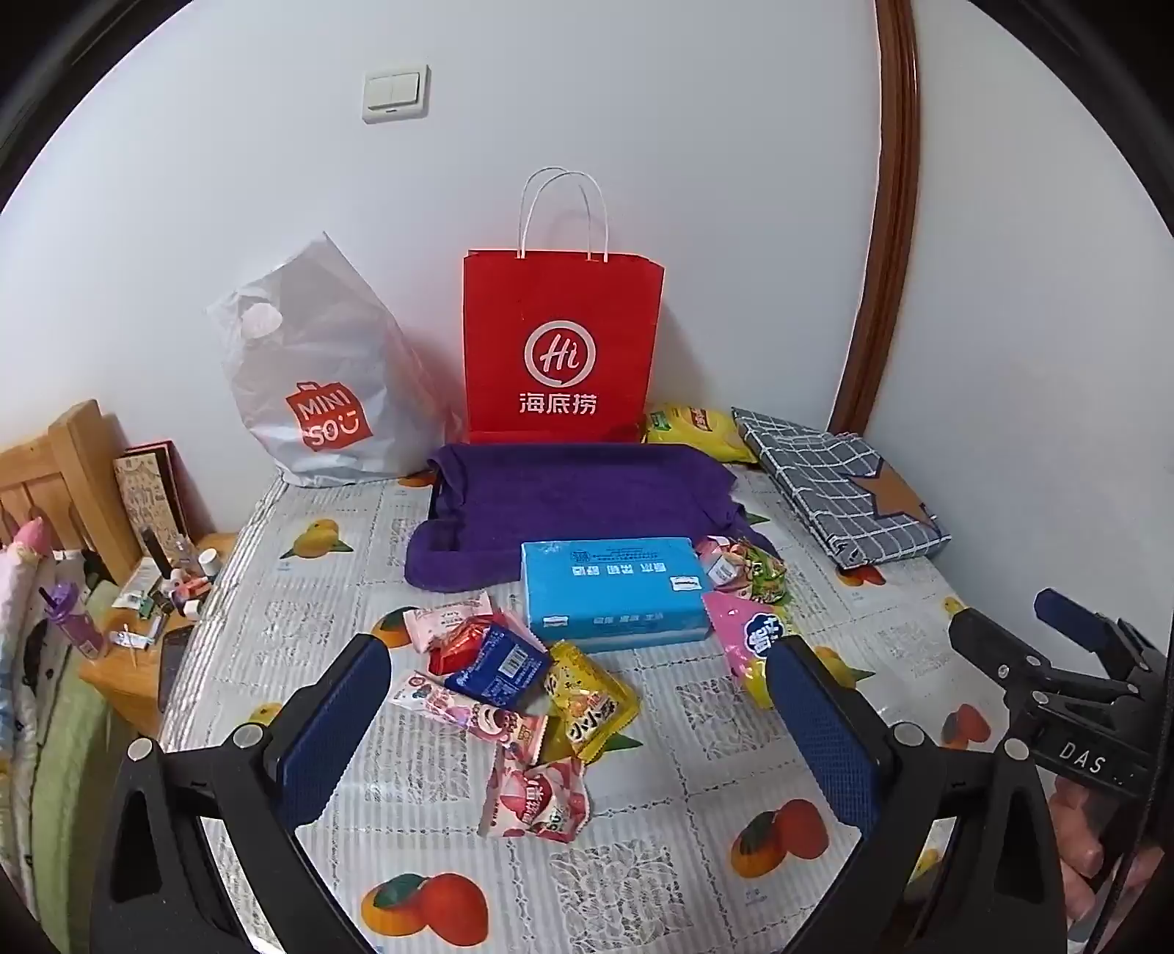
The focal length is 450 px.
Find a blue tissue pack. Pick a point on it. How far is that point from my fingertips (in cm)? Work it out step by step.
Where the fingertips would meet: pixel (577, 627), depth ≈ 13.1 cm
Blue tissue pack: pixel (596, 594), depth ≈ 34.2 cm
Ahead = object depth − fingertip depth = 34.2 − 13.1 = 21.1 cm
Right of the fingertips ≈ 1.4 cm
Down from the fingertips ≈ 3.0 cm
Distance = √(ahead² + right² + down²) = √(21.1² + 1.4² + 3.0²) = 21.4 cm
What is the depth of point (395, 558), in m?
0.43
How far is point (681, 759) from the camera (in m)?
0.29
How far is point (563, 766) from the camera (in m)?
0.27
